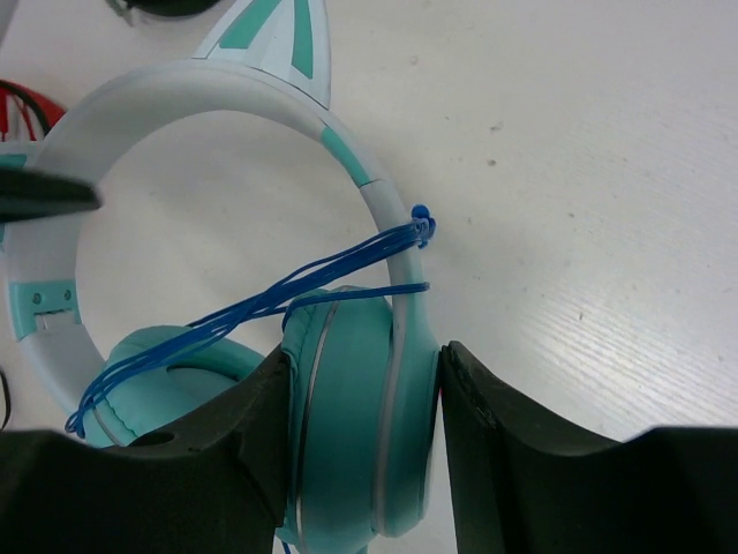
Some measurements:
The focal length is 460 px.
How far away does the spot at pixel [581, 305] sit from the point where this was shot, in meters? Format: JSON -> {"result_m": 0.325}
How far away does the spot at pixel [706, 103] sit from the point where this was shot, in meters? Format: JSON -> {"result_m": 0.305}
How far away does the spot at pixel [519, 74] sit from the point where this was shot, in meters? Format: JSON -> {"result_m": 0.342}
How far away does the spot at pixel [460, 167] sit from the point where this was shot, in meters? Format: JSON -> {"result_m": 0.354}
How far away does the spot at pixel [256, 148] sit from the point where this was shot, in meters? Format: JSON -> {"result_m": 0.409}
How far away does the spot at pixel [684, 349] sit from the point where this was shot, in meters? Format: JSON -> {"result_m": 0.304}
